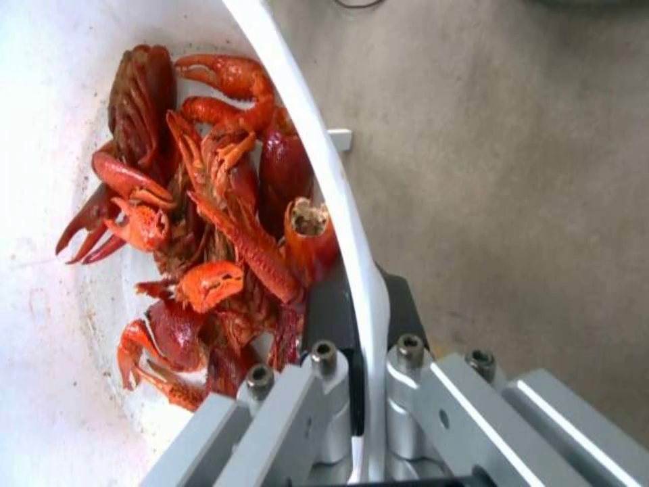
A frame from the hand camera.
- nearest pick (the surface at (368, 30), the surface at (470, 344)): The surface at (470, 344).
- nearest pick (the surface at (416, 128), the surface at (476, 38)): The surface at (476, 38).
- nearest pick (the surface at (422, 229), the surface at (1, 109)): The surface at (1, 109).
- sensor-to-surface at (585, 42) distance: 72.9 centimeters.
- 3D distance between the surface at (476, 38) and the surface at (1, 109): 98.6 centimeters.
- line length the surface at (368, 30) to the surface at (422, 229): 53.7 centimeters.
